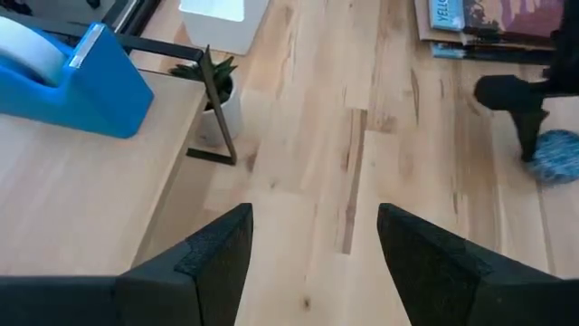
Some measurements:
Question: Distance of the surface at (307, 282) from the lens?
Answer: Roughly 31.3 centimetres.

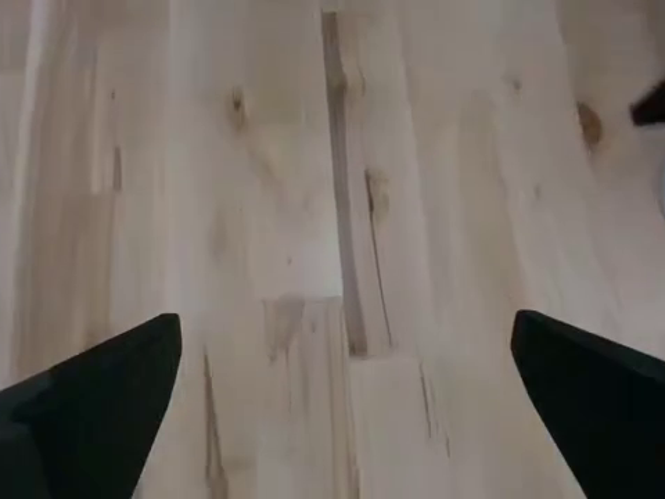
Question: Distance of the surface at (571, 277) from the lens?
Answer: Roughly 22.6 centimetres.

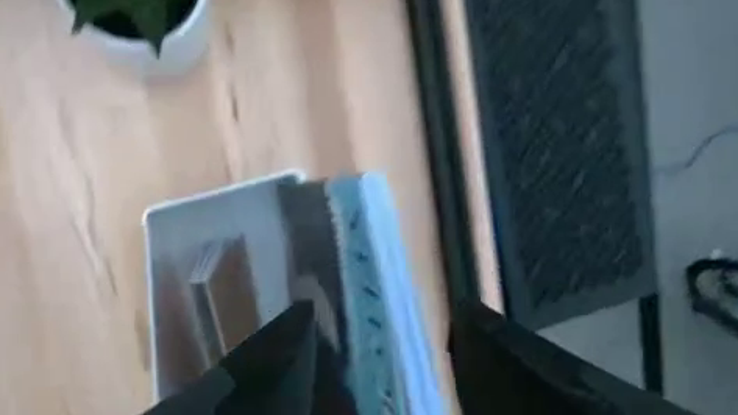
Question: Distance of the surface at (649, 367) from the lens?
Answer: Roughly 146.3 centimetres.

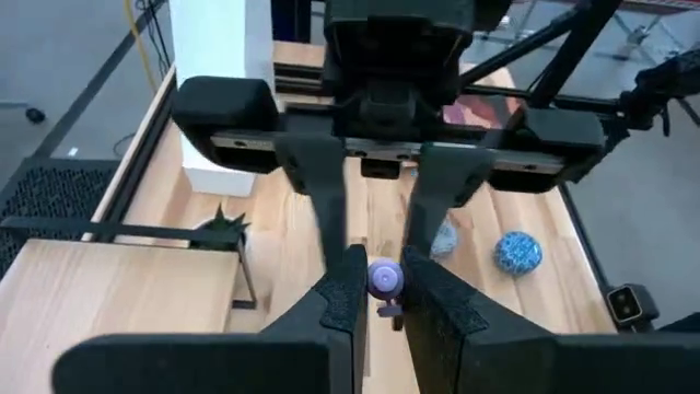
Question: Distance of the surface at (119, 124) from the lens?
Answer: Roughly 166.9 centimetres.

